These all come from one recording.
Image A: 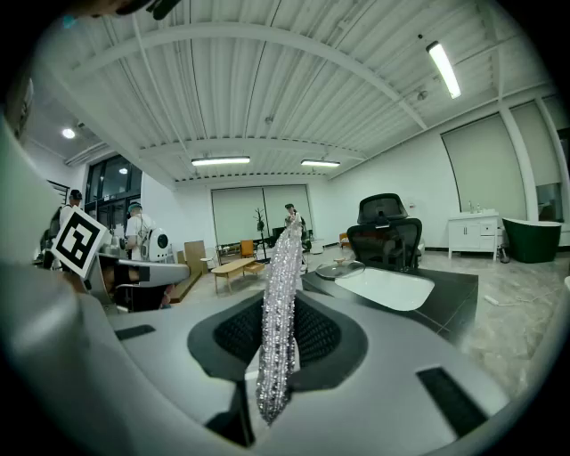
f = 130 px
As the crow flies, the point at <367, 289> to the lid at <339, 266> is 0.31 m.
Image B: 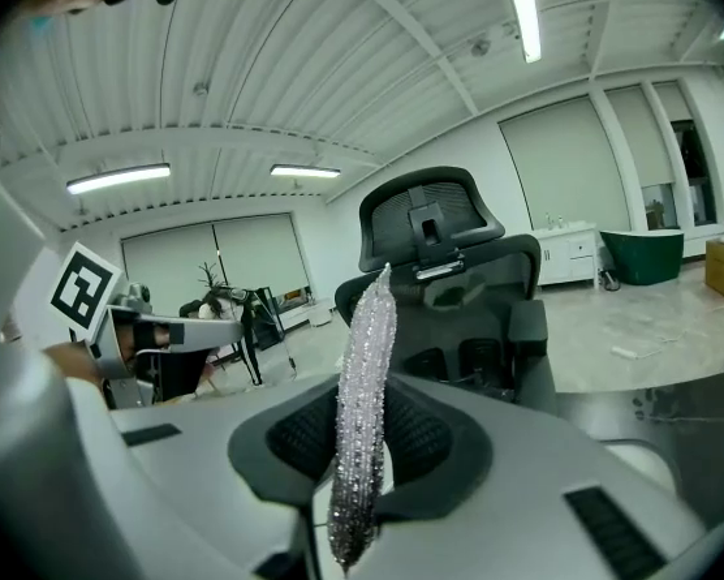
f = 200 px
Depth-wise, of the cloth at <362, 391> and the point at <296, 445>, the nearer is the point at <296, 445>.
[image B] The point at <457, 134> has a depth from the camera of 2.42 m.
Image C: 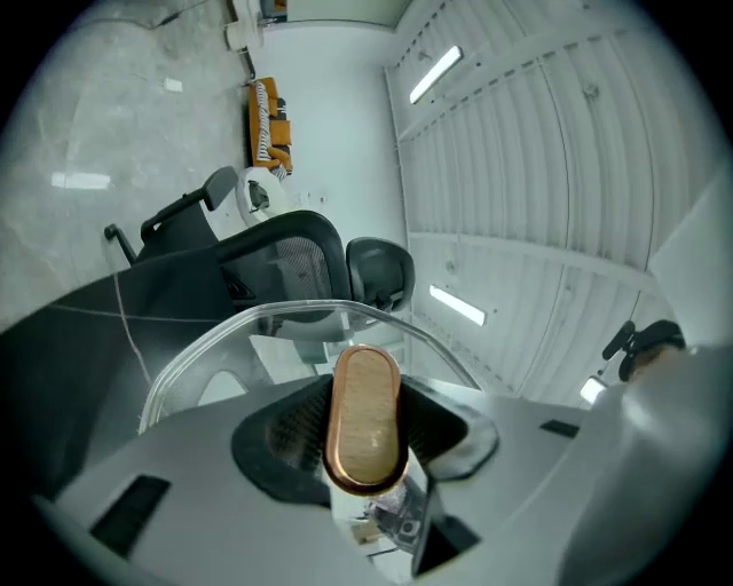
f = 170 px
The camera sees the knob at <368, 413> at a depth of 0.09 m.
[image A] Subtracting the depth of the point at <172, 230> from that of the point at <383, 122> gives -1.42 m.
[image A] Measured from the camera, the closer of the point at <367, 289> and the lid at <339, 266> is the point at <367, 289>.
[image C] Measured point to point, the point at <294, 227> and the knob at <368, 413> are 0.28 m apart.
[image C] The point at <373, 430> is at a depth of 0.08 m.
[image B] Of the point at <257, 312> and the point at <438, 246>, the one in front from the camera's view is the point at <438, 246>.
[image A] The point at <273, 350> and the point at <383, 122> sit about 3.60 m from each other.
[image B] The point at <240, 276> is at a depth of 3.55 m.
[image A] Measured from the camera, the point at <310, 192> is 5.05 m away.
